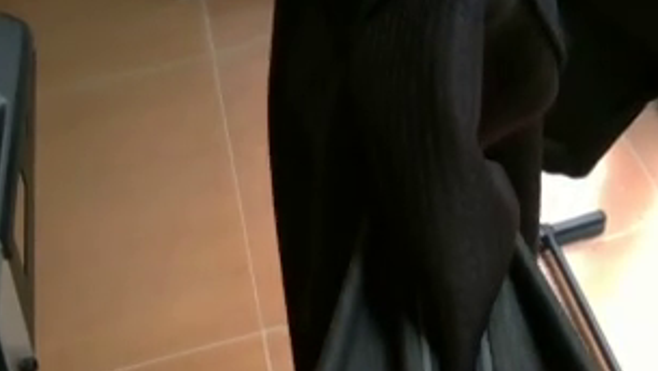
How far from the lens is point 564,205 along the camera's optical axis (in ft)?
4.287

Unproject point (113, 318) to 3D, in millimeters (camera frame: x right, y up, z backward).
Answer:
(-410, -253, -1324)

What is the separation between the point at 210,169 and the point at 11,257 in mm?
1093

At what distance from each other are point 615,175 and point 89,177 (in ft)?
3.635

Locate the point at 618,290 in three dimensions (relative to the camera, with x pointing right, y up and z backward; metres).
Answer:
(0.509, -0.185, -1.190)

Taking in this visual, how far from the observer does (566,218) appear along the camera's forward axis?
128.6 centimetres

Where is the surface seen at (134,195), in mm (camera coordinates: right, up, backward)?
(-415, -24, -1510)

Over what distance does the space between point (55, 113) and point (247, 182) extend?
1.790 feet

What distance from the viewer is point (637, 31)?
489 mm

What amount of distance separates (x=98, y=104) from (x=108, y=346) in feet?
2.147

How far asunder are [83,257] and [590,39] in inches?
46.05

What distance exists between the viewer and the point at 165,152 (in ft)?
5.163

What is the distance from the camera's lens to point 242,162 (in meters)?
1.518

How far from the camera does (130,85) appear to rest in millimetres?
1731

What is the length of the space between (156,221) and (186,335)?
0.928 ft

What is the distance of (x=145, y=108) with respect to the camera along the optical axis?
1668 millimetres

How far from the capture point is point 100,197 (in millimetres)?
1520

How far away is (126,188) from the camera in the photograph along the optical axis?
1523 mm
